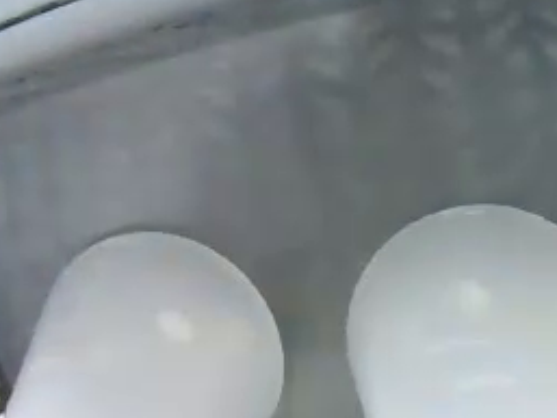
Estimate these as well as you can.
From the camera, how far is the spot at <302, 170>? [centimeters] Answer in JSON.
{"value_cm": 24.4}

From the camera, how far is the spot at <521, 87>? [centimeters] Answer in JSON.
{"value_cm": 22.2}

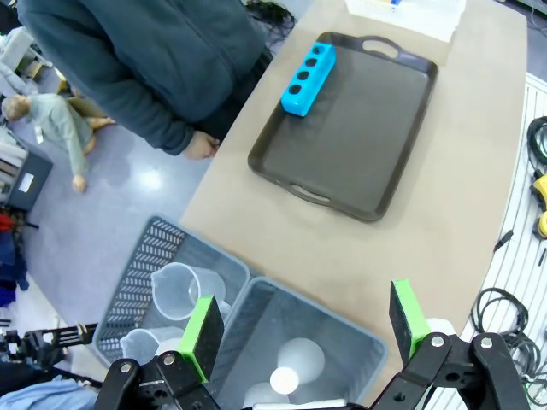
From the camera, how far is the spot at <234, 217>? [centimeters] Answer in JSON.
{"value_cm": 62.0}

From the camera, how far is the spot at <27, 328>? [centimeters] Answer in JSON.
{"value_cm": 190.4}

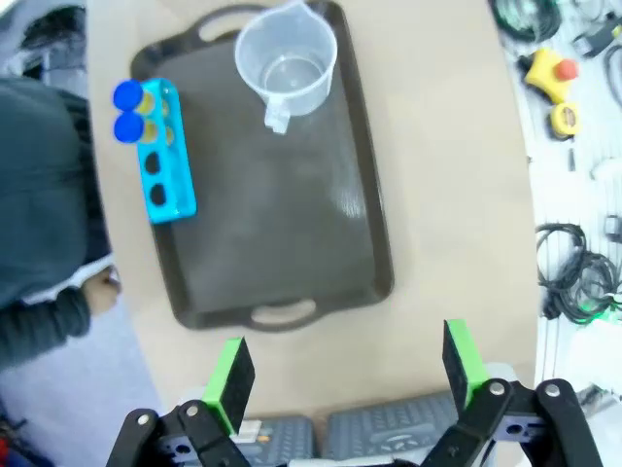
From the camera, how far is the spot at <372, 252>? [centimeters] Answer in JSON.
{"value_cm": 43.9}

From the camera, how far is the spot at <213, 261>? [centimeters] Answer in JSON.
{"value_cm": 44.7}

